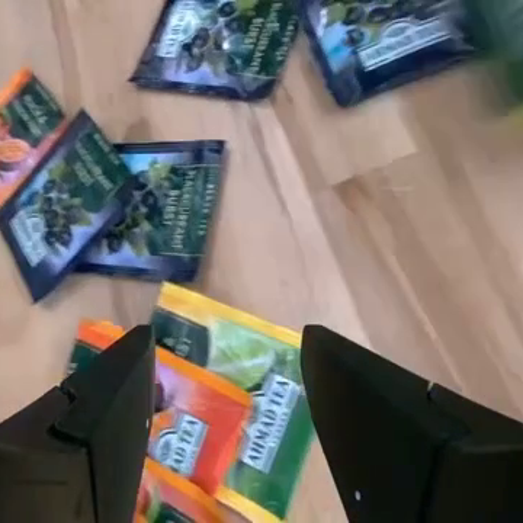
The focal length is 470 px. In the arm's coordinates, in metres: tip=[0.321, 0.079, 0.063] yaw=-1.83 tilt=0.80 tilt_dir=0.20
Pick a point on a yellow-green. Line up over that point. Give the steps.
Yellow-green: pixel (269, 435)
Spot straight below the gripper: (302, 374)
Gap right in the image ≈ -0.012 m
Gap up in the image ≈ -0.021 m
Image right, in the arm's axes = (cos(yaw), sin(yaw)) = (cos(-1.83), sin(-1.83)) = (-0.256, -0.967)
Image up, in the arm's axes = (-sin(yaw), cos(yaw)) = (0.967, -0.256)
Move = gap right · image right + gap up · image up = -0.012 · (-0.256, -0.967) + (-0.021) · (0.967, -0.256) = (-0.017, 0.017) m
Target = tip + move = (0.321, 0.079) + (-0.017, 0.017) = (0.304, 0.096) m
Distance to move = √((-0.017)² + 0.017²) = 0.024 m
Lined up already (within 0.02 m)? 0.024 ≥ 0.02, so no
